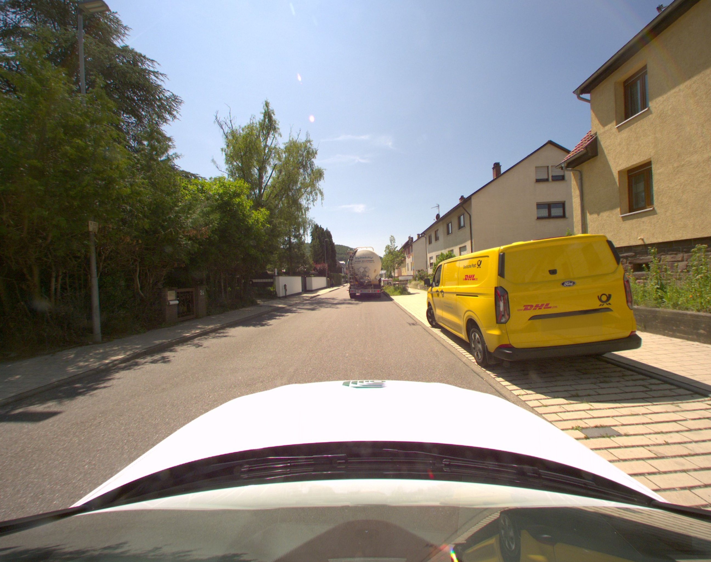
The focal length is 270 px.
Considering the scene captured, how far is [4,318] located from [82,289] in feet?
4.59

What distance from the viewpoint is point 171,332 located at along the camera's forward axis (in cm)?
771

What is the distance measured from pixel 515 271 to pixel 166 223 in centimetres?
951

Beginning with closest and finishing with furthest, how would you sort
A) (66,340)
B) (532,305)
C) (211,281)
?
(532,305), (66,340), (211,281)

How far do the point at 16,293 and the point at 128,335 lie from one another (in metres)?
2.31

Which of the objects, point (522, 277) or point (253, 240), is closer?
point (522, 277)

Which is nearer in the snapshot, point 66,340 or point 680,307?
point 680,307

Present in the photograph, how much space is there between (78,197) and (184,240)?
14.6ft

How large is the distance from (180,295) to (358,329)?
771 cm

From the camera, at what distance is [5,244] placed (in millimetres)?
5184

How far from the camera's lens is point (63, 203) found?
5221mm

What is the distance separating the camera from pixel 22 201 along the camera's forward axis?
5225mm

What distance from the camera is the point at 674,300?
5.21 m

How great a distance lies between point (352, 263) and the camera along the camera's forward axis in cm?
1899

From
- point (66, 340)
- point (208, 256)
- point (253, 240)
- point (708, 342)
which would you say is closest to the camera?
point (708, 342)

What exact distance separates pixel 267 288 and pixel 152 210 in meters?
14.1

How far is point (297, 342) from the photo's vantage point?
6.57m

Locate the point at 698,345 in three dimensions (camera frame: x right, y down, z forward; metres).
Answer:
(5.52, 1.07, 4.35)

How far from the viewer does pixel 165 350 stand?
20.0 ft

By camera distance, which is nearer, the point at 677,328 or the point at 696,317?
the point at 696,317

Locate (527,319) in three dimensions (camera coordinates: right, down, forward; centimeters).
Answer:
(231, 54, 369)

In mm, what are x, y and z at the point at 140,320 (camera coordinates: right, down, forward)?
(-6626, 1213, 8028)

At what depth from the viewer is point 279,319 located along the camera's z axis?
10.7 metres
